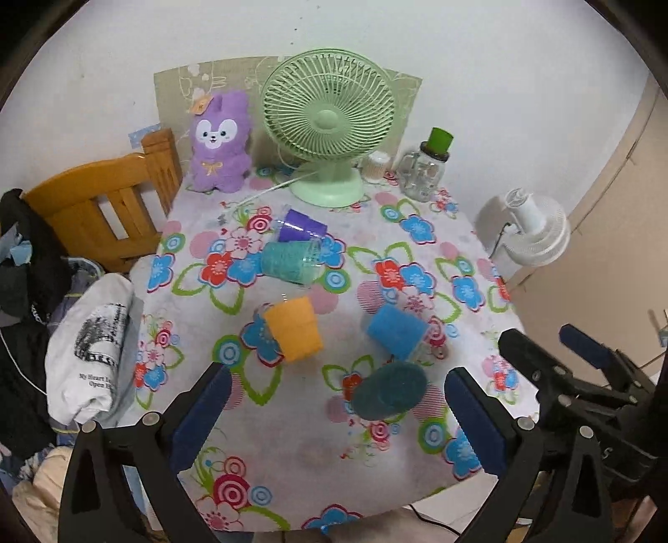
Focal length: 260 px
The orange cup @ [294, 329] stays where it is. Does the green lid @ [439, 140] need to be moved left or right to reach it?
left
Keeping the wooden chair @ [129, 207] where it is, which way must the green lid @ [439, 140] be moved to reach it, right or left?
left
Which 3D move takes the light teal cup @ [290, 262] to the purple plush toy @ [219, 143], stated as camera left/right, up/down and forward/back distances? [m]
left by 0.165m, up by 0.250m and forward by 0.050m
